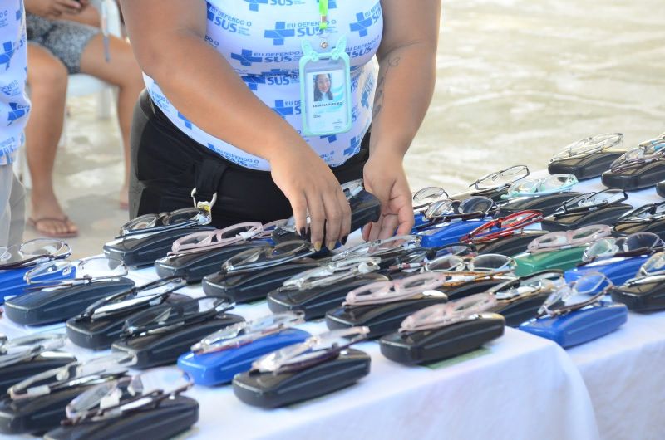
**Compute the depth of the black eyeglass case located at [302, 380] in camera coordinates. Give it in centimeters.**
158

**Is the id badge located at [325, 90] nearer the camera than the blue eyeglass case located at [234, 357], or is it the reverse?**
blue eyeglass case

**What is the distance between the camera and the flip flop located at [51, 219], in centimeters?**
479

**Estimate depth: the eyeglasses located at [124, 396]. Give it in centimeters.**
154

